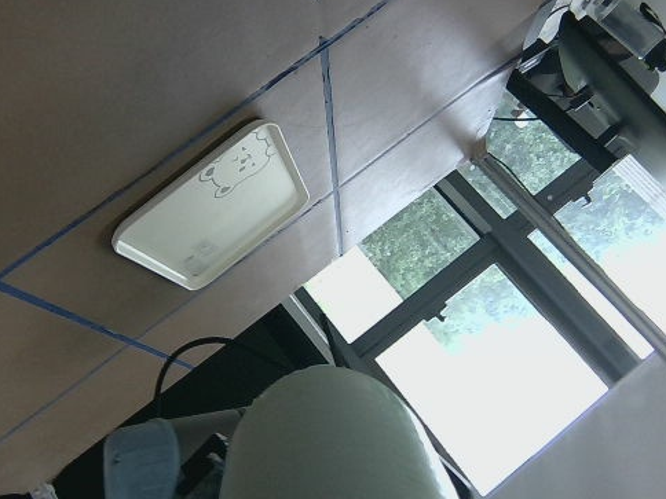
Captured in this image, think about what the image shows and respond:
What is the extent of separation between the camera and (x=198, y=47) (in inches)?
20.29

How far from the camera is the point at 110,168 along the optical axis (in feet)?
1.860

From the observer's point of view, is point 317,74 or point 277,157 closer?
point 317,74

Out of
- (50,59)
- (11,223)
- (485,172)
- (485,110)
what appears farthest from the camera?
(485,172)

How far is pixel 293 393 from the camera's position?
0.212 meters

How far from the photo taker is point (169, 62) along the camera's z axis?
1.664 feet

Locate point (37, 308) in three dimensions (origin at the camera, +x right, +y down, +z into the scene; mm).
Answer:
(-321, 65, 684)

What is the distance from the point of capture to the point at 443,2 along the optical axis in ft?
2.463

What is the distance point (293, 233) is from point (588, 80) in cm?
57.3

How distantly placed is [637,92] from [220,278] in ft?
2.227

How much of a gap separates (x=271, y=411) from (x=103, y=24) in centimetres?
33.3

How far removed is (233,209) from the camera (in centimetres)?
81.8

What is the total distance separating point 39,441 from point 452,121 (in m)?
0.897

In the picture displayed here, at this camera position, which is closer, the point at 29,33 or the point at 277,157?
the point at 29,33

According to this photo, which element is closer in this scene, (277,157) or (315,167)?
(277,157)

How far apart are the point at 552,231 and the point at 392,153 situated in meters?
0.468

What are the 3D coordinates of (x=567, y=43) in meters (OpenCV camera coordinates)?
(0.382, -0.337, 1.053)

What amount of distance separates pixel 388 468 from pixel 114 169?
48.0 cm

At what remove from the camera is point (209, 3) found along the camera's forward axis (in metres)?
0.483

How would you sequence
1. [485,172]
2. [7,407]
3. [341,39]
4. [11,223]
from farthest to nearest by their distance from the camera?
[485,172] > [7,407] > [341,39] > [11,223]

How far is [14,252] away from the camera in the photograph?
1.868ft

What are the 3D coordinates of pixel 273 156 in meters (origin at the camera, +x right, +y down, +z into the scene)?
(-0.072, -0.113, 0.769)

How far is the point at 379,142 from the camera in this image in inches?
38.92
